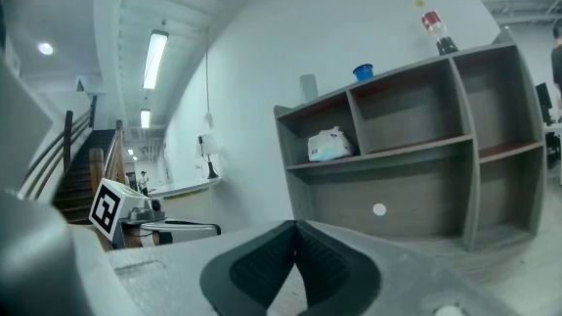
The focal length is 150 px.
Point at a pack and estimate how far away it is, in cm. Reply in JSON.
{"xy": [331, 144], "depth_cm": 48.9}
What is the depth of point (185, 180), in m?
2.11
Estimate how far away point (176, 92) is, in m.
2.38
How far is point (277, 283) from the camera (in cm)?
7.4
